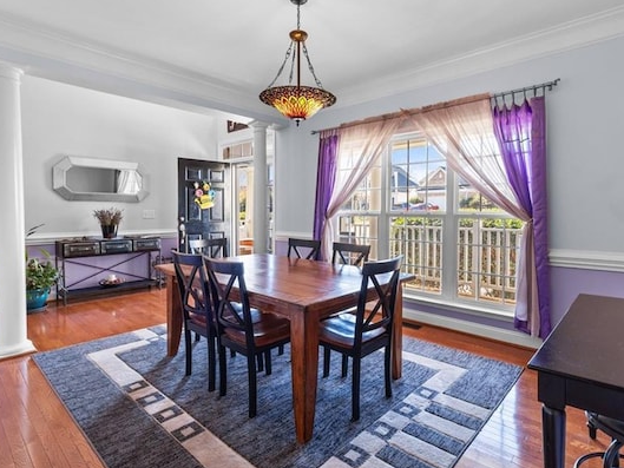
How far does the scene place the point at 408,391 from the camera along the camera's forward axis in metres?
2.39

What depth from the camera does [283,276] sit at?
8.42 feet

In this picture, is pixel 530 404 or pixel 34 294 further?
pixel 34 294

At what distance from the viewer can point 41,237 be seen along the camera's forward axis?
4.76m

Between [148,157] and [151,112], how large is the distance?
27.3 inches

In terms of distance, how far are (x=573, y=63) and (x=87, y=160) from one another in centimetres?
557

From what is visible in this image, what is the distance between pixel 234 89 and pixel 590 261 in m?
3.87

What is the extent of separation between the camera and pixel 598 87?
2.66 meters

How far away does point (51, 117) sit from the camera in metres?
4.79

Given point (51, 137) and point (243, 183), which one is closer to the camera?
point (51, 137)

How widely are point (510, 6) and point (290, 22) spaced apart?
1.56 m

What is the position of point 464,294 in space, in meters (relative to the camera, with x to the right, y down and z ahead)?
(1.53, 0.61, 3.59)

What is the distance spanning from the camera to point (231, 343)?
224 cm

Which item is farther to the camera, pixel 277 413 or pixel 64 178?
pixel 64 178

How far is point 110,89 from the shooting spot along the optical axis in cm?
348

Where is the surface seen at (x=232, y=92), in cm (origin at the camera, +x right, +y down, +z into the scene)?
(-91, -164, 425)

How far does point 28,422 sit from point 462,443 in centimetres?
239

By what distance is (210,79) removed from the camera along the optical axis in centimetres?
395

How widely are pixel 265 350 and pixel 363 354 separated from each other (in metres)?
0.59

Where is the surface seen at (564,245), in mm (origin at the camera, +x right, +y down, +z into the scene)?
(2026, 95, 2838)

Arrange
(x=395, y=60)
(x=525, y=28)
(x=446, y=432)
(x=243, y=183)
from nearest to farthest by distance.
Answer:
(x=446, y=432), (x=525, y=28), (x=395, y=60), (x=243, y=183)

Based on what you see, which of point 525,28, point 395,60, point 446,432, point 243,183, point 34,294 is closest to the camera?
point 446,432

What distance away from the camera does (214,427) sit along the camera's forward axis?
6.66 feet
